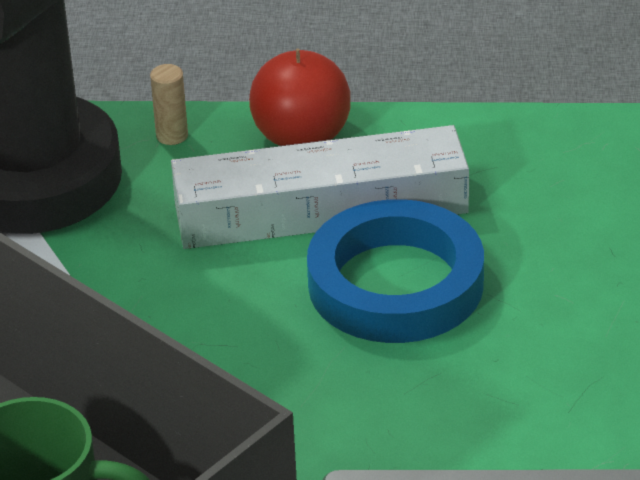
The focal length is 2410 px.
Prompt: Is pixel (198, 240) or is pixel (358, 92) the farther one from the camera?
Response: pixel (358, 92)

Prompt: Okay, the cylinder seen at (169, 104) versus pixel (79, 62): which one's closer to the camera?
Response: cylinder seen at (169, 104)

Prompt: Is it pixel (435, 30) or the box seen at (314, 184) that's closer to the camera?
Response: box seen at (314, 184)

Prompt: Depth reading at pixel (602, 20) (m)? A rough figure will do. Digits only.
Response: 3.0

Prompt: Estimate the distance between the camera and pixel (50, 58). Use m. A rough figure will do. Digits only.
Response: 1.5

Prompt: how far away is pixel (138, 190) from the camera in this shot
Use m. A rough figure will do. Digits only.
Response: 1.6

